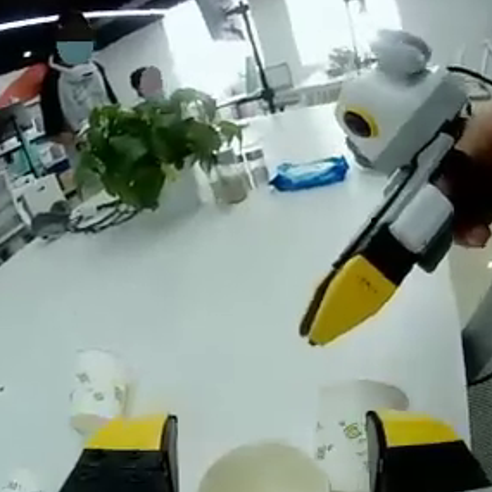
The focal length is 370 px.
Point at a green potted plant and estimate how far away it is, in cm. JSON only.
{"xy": [135, 149], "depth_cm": 68.4}
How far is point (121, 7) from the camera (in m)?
4.559
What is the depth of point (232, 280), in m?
0.540
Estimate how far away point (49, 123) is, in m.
1.421
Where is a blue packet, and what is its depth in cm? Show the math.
Pixel: (323, 171)
Edge pixels: (269, 179), (348, 169)
Span in the image = √((348 - 269)² + (179 - 169)²) = 80 px
Actual span ≈ 17.8 cm
Distance from the camera = focal length × actual span / span in the image = 370 × 17.8 / 80 = 82.3 cm
